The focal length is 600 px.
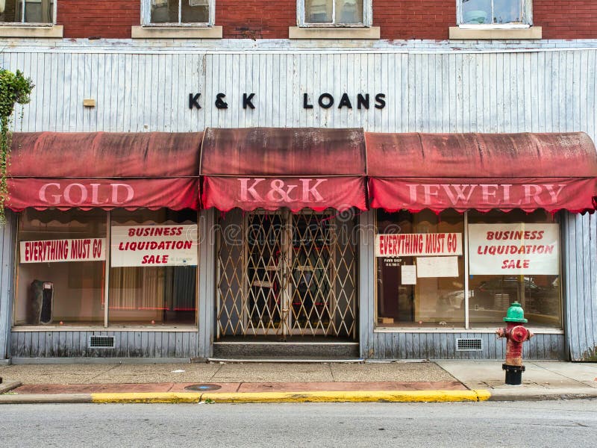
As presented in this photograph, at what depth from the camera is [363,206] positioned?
9.54 meters

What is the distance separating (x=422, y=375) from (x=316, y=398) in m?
2.15

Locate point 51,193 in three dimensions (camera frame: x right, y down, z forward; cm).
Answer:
(-404, -50, 977)

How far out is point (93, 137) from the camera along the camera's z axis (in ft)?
33.6

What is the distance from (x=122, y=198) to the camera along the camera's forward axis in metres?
9.79

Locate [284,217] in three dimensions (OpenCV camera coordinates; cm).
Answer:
(-26, -12, 1133)

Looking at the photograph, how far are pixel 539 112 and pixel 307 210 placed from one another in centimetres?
454

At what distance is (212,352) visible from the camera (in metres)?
10.5

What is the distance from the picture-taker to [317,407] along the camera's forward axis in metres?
7.61

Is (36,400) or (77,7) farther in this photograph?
(77,7)

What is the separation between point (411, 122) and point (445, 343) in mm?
3969

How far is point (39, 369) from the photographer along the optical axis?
9875 millimetres

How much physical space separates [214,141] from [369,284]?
3650 millimetres

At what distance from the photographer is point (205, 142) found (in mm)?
9922

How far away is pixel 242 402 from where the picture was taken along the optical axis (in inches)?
310

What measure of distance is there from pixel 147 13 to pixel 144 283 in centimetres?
494

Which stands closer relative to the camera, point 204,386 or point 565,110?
point 204,386

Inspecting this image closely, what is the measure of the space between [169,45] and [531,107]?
21.7ft

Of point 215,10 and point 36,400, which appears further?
point 215,10

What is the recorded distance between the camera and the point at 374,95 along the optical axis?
10.7m

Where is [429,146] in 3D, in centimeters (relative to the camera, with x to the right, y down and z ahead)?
(219, -129, 996)
